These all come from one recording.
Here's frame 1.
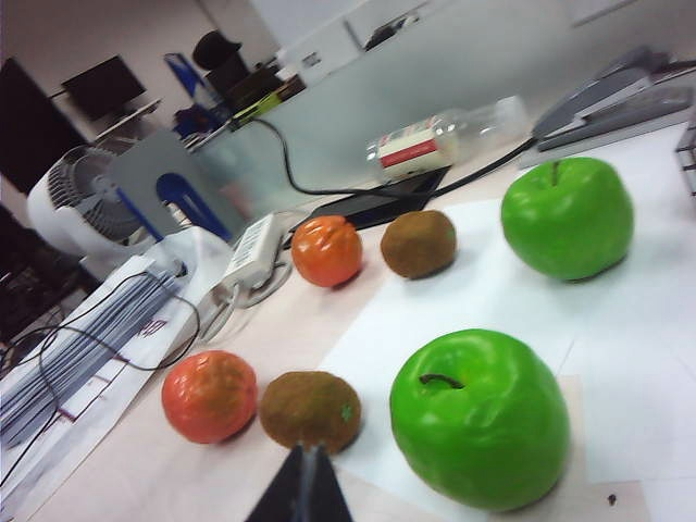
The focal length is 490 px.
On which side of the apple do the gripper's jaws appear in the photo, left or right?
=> left
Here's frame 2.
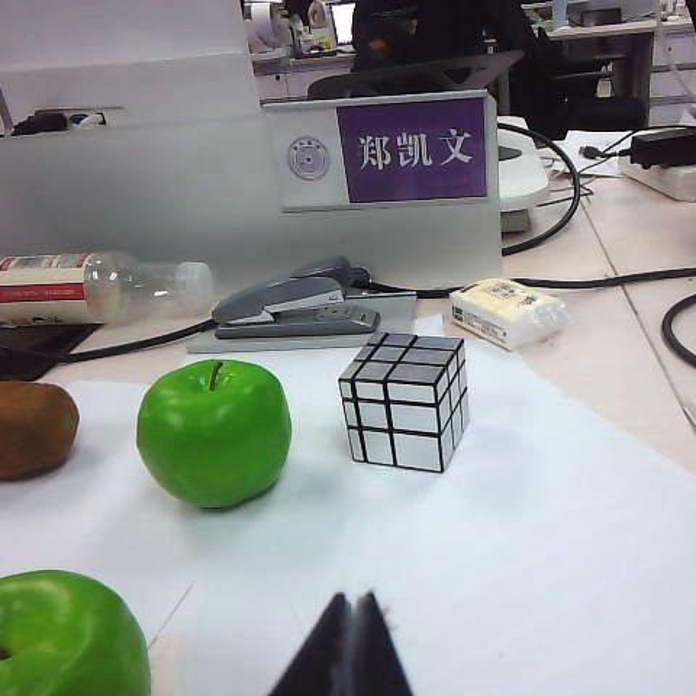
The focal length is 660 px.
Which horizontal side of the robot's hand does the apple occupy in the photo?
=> left
